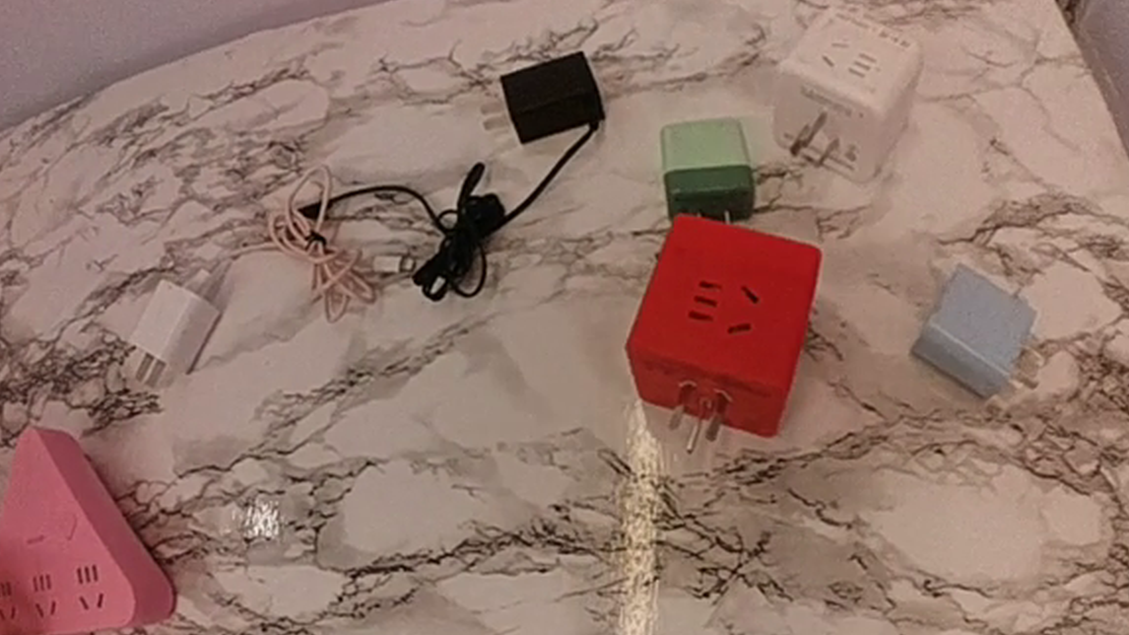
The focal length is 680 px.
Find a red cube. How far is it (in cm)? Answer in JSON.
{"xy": [718, 336], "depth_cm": 23.0}
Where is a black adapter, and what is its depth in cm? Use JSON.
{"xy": [550, 97], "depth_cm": 33.5}
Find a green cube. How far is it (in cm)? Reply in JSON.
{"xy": [708, 176], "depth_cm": 29.5}
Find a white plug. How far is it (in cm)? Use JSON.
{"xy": [848, 77], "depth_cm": 26.4}
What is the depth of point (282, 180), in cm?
39.2
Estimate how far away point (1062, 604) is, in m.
0.22
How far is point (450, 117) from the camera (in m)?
0.38
